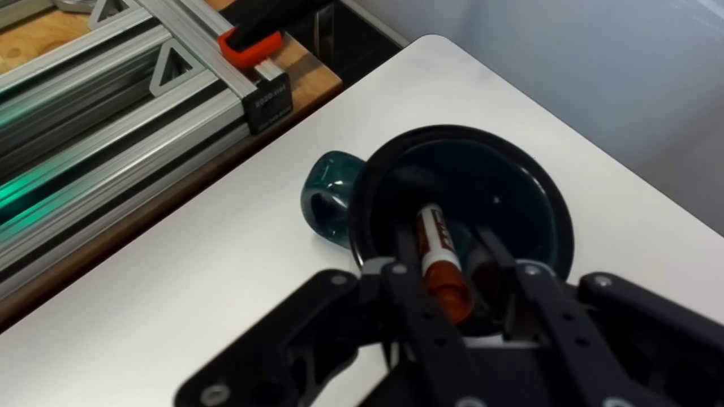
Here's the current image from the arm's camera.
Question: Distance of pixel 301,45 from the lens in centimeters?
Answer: 34.2 centimetres

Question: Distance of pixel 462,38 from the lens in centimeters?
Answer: 110.3 centimetres

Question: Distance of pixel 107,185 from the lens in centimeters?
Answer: 23.9 centimetres

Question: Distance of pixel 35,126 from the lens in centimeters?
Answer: 26.4 centimetres

